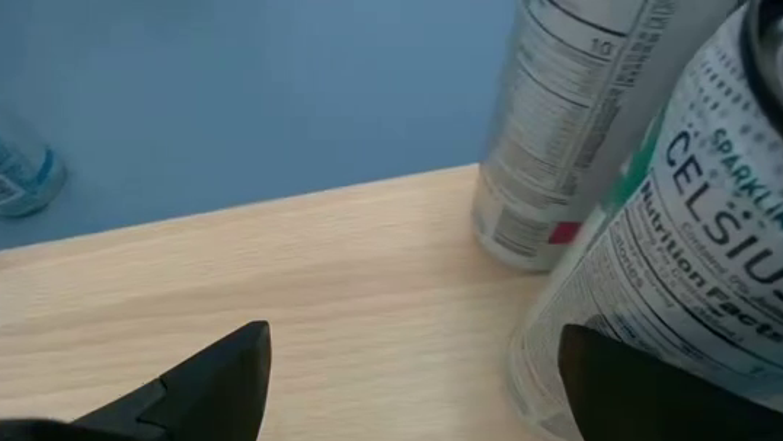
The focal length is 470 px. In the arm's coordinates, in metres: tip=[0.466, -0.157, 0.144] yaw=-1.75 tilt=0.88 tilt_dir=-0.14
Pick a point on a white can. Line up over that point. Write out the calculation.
White can: at (699, 232)
Going straight down, the gripper lands at: (417, 425)
Offset right in the image ≈ 0.045 m
Offset up in the image ≈ 0.006 m
Image right, in the arm's axes = (cos(yaw), sin(yaw)) = (cos(-1.75), sin(-1.75)) = (-0.178, -0.984)
Image up, in the arm's axes = (-sin(yaw), cos(yaw)) = (0.984, -0.178)
Move = offset right × image right + offset up × image up = 0.045 × (-0.178, -0.984) + 0.006 × (0.984, -0.178) = (-0.002, -0.045) m
New position = tip + move = (0.466, -0.157) + (-0.002, -0.045) = (0.464, -0.202) m
Length of the move = √((-0.002)² + (-0.045)²) = 0.045 m
Already lined up (within 0.02 m)? 0.045 ≥ 0.02, so no
